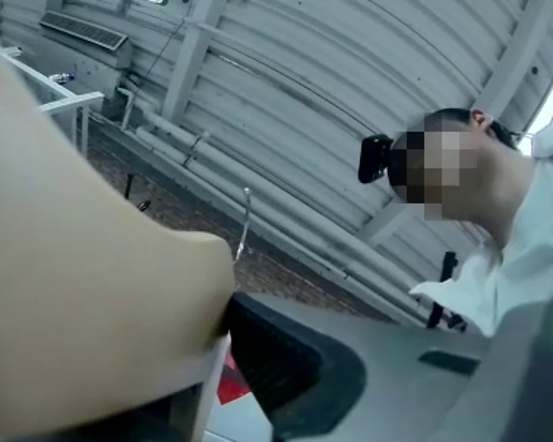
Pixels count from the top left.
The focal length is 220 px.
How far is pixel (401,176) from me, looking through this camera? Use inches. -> 16.4 in
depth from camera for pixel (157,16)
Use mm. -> 1154 mm
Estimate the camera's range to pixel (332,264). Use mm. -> 1841 mm
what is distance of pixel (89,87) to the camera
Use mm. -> 1221 mm
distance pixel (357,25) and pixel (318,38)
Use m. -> 0.281 m
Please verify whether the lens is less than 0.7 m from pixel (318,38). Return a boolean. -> False
